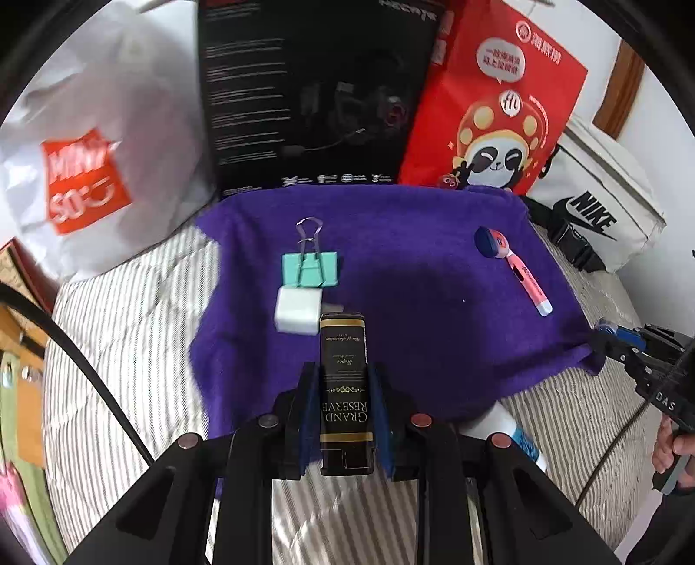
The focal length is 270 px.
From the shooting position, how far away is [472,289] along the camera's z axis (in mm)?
231

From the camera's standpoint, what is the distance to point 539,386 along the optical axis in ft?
0.63

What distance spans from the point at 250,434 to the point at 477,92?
1.061ft

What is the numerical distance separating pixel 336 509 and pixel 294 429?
0.375ft

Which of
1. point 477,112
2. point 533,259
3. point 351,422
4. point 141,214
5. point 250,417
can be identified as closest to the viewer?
point 351,422

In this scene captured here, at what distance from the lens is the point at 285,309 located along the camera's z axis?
17.0 centimetres

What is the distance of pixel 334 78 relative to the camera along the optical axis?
0.17m

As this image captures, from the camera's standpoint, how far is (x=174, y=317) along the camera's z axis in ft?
0.62

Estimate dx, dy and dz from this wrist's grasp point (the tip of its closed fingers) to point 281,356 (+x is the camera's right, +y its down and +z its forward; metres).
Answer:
(-0.043, 0.003, 0.049)

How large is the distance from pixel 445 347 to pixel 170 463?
19.5 cm

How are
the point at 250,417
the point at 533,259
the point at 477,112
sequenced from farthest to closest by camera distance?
1. the point at 533,259
2. the point at 477,112
3. the point at 250,417

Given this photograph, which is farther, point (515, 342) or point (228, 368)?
point (515, 342)

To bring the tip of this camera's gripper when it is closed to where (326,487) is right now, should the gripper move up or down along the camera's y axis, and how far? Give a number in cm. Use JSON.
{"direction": "down", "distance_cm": 8.5}

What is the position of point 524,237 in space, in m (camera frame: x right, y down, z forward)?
(0.220, -0.079, 0.263)

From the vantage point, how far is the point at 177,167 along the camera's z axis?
184 millimetres

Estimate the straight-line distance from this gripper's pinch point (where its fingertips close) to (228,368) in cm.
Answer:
6.6

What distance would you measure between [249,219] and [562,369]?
302 millimetres

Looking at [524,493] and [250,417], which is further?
[250,417]

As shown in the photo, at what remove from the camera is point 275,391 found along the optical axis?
6.38 inches

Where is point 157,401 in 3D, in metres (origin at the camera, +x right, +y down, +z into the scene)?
(-0.138, 0.074, 0.154)

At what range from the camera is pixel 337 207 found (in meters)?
0.24

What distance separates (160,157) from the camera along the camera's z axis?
15.6cm

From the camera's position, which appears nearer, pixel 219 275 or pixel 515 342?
pixel 219 275

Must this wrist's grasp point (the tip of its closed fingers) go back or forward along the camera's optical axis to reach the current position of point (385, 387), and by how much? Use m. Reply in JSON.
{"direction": "back", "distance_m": 0.035}

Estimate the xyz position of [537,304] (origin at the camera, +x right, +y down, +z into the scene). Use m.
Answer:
(0.205, 0.002, 0.227)

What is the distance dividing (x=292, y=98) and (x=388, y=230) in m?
0.16

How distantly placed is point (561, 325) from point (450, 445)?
0.26 meters
